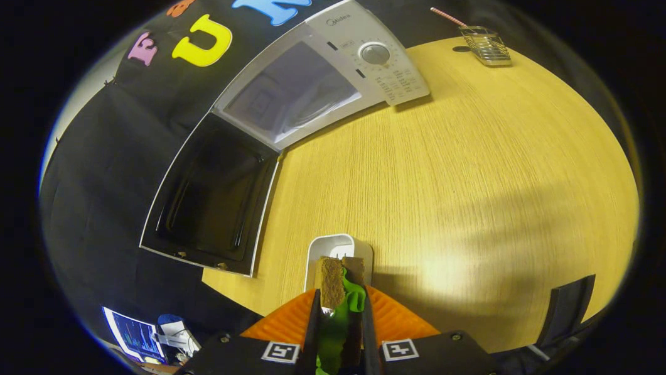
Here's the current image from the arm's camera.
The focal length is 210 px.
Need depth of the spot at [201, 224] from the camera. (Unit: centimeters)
Roughly 32.3 cm.
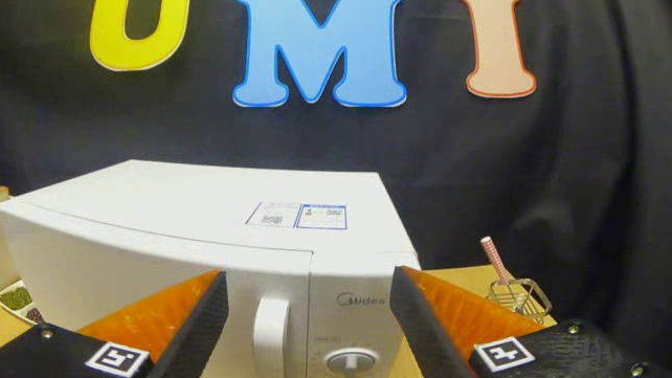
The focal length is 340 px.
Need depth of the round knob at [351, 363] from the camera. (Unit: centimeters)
Roughly 23.0 cm.
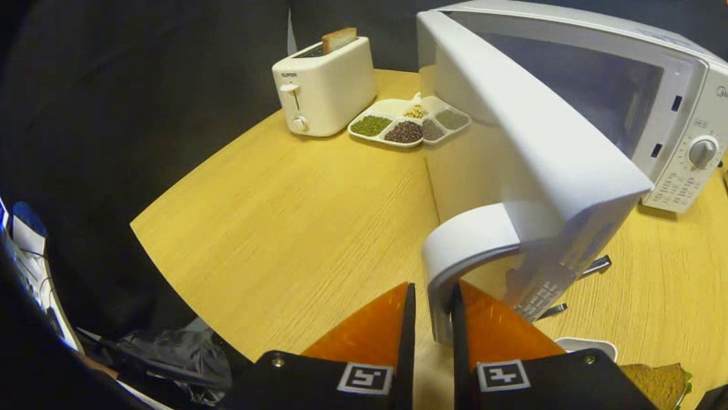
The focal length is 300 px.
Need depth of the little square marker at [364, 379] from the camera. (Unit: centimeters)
Roughly 7.3 cm.
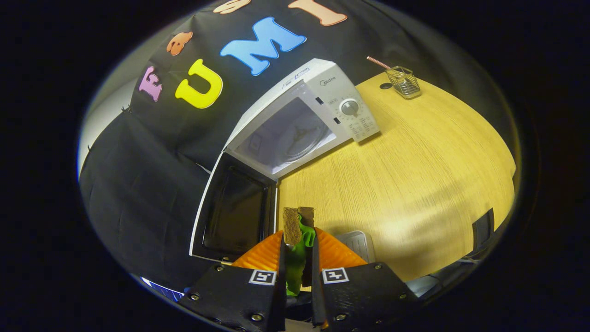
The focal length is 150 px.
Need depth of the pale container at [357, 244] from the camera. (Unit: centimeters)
Roughly 23.8 cm.
